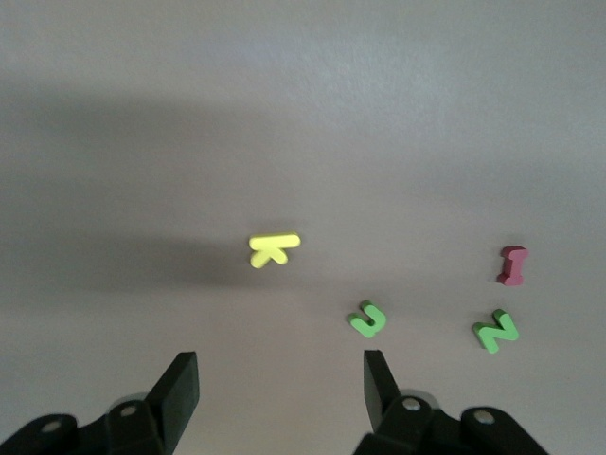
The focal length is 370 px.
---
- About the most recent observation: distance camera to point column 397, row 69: 23.2 cm.
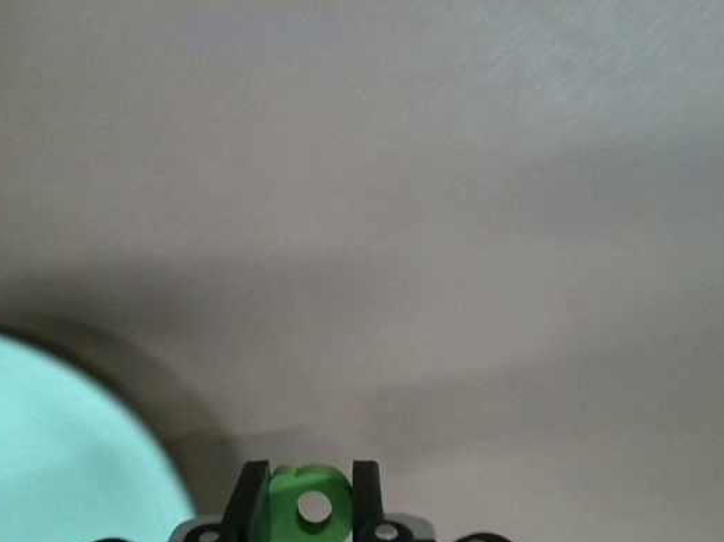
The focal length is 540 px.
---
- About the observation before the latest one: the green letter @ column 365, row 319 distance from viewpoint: 29.0 cm.
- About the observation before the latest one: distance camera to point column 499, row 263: 29.3 cm.
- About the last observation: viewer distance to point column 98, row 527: 21.5 cm.
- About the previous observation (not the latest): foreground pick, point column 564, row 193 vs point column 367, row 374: Point column 367, row 374.
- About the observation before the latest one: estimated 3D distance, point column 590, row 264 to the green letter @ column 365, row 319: 19.8 cm.
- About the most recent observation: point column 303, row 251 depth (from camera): 20.4 cm.
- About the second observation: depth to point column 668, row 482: 22.2 cm.
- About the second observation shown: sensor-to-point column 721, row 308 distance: 21.0 cm.
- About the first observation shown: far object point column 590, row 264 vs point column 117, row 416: Point column 590, row 264.
